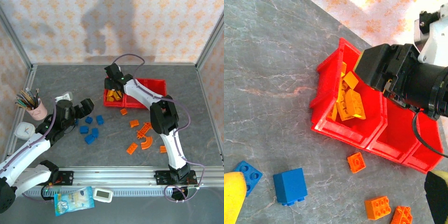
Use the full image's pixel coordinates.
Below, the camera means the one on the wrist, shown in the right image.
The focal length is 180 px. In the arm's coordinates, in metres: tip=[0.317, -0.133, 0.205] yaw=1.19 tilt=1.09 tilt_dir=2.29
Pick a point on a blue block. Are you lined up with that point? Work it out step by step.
Blue block: pixel (291, 186)
Spot straight below the gripper: (233, 194)
Error right in the picture: about 0.060 m
Error up in the picture: about 0.011 m
Picture right, in the arm's axes = (cos(yaw), sin(yaw)) = (cos(1.19), sin(1.19)) = (0.372, 0.928)
Picture up, in the arm's axes = (-sin(yaw), cos(yaw)) = (-0.928, 0.372)
Move = error right * picture right + error up * picture up = 0.060 * (0.372, 0.928) + 0.011 * (-0.928, 0.372) = (0.012, 0.060) m
Target = tip + move = (0.317, -0.133) + (0.012, 0.060) = (0.329, -0.073) m
Length of the move = sqrt(0.012^2 + 0.060^2) = 0.061 m
Lined up (within 0.02 m)? 0.061 >= 0.02, so no
